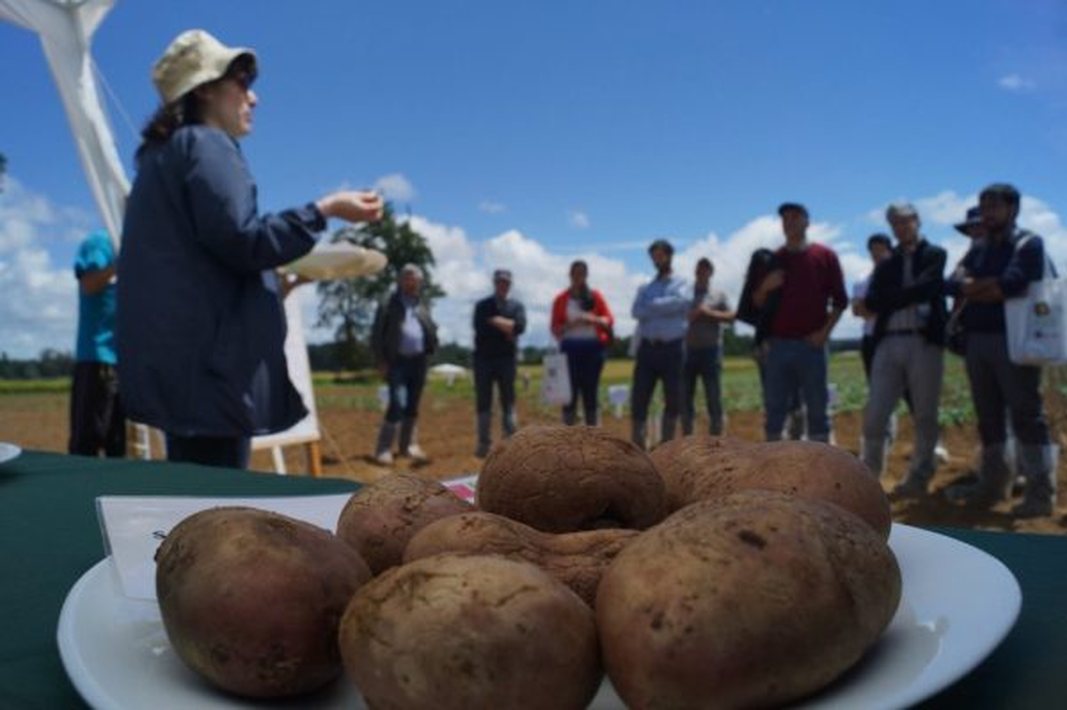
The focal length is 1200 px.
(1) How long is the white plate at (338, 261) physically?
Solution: 0.26 m.
